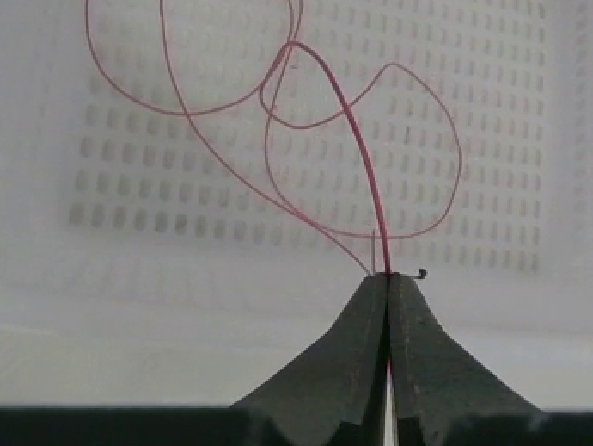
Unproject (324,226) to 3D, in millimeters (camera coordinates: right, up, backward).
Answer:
(15, -2, -352)

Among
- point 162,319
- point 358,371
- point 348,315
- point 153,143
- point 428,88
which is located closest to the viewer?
point 358,371

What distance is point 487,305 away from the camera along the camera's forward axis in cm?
36.4

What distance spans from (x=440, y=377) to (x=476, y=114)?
31.7cm

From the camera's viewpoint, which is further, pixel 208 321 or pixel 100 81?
pixel 100 81

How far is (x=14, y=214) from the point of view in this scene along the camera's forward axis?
31.2 cm

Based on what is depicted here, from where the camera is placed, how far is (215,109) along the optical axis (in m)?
0.349

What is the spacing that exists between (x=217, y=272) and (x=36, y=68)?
0.121 metres

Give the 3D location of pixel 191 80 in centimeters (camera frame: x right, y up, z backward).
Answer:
(-5.2, 7.2, -35.0)

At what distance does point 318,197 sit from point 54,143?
0.420 feet

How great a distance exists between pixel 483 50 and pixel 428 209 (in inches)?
4.12

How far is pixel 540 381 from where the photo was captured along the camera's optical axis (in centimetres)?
37.1

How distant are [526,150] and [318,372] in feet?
1.070

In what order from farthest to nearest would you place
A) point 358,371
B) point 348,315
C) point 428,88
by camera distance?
point 428,88
point 348,315
point 358,371

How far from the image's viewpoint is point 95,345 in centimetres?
32.7

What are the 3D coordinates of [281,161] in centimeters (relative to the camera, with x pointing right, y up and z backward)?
(-0.7, 3.2, -35.2)

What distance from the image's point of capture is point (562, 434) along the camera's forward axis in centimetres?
3.2

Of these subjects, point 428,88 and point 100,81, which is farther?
point 428,88

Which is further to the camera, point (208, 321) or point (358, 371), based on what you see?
point (208, 321)

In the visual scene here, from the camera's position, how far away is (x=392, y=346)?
0.102 metres

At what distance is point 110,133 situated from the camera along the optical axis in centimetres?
33.8

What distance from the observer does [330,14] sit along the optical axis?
1.213ft

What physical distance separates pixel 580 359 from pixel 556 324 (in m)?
0.039
